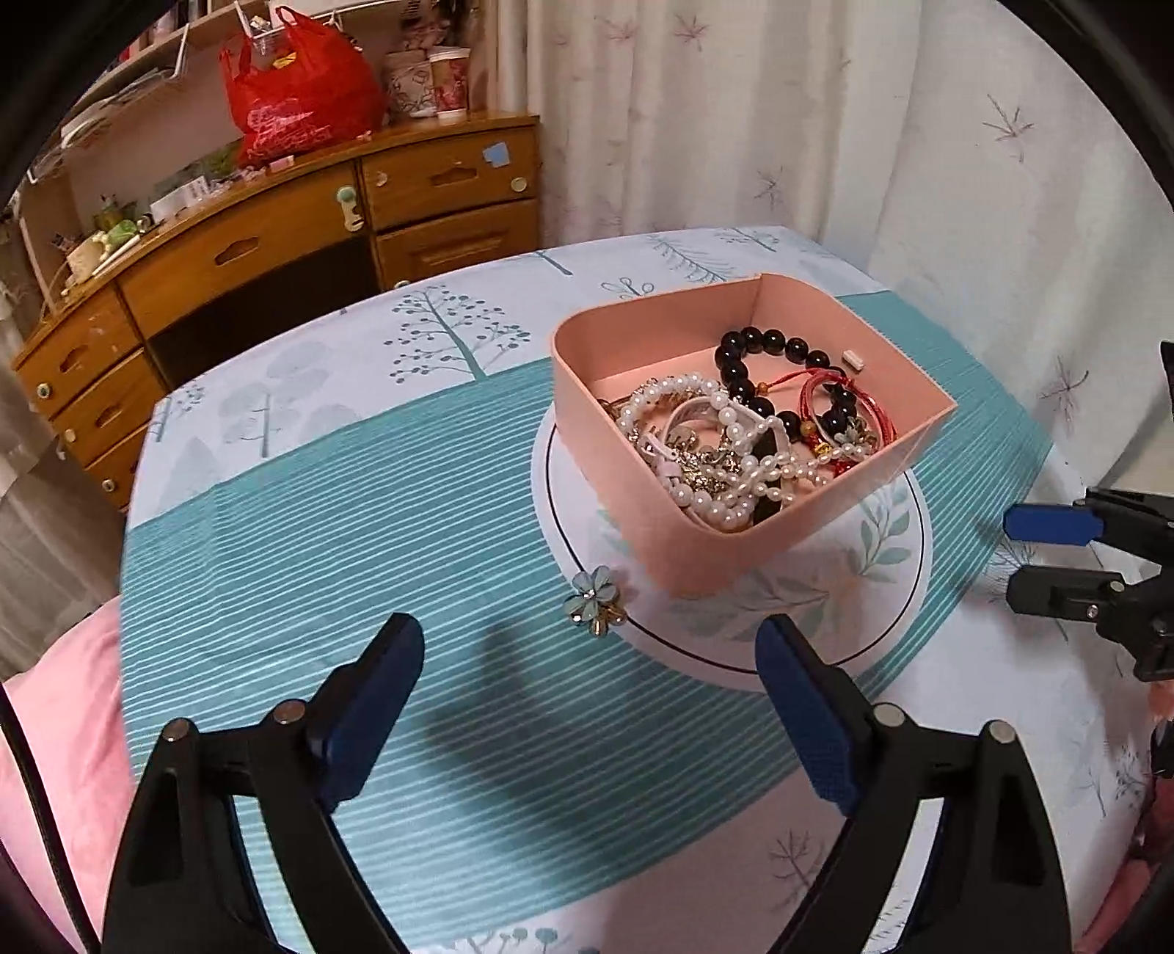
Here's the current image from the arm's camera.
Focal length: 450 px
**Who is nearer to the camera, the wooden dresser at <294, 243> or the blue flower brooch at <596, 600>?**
the blue flower brooch

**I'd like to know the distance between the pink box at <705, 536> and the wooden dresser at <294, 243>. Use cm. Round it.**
83 cm

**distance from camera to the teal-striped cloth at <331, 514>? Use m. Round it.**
0.18 m

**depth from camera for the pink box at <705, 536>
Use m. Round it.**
0.13 m

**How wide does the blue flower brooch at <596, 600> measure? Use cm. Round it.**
2 cm

